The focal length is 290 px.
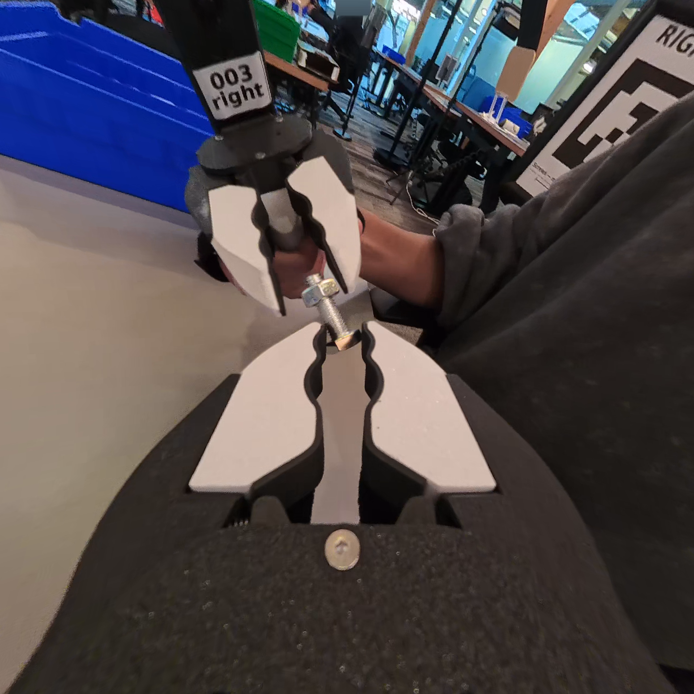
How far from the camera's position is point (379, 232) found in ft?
1.169

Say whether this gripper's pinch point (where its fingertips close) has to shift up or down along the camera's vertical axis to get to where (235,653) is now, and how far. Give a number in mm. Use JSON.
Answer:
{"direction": "down", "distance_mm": 50}

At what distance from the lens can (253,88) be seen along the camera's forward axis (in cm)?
17.8

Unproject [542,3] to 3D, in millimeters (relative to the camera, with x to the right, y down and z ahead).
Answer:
(1035, -1823, 1545)

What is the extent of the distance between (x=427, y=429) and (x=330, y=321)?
0.231ft

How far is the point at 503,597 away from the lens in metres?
0.044

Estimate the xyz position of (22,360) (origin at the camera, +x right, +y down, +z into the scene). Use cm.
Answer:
(-22.3, 0.9, 20.0)

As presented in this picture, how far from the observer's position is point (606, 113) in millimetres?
503

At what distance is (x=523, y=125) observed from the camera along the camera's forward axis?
2206mm

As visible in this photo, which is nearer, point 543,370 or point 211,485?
point 211,485

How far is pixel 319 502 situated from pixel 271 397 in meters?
0.164

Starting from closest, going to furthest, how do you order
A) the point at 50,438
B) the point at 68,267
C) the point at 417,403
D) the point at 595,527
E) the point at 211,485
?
the point at 211,485 < the point at 417,403 < the point at 50,438 < the point at 595,527 < the point at 68,267

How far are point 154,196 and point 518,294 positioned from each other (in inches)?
17.43

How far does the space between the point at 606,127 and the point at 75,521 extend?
2.763ft

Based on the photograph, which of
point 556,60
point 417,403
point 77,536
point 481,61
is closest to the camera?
point 417,403

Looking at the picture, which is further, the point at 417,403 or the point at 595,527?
the point at 595,527

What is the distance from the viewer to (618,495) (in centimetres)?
20.8

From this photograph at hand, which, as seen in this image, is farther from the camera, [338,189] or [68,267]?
[68,267]

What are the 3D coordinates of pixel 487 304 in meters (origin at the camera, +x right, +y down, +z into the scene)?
(0.175, -0.052, 0.361)

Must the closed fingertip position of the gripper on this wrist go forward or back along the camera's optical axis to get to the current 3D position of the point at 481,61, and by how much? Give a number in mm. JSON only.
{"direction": "forward", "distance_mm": 2431}

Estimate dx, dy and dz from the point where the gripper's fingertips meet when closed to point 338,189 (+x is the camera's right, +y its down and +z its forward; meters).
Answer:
(-0.004, -0.075, 0.013)

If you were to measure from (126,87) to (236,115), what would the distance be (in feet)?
1.289

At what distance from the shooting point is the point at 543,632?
0.041m

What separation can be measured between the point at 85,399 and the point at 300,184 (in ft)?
0.665

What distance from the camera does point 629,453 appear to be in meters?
0.209

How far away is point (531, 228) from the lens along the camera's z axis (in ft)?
1.122

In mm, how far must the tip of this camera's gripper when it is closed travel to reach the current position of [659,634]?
263
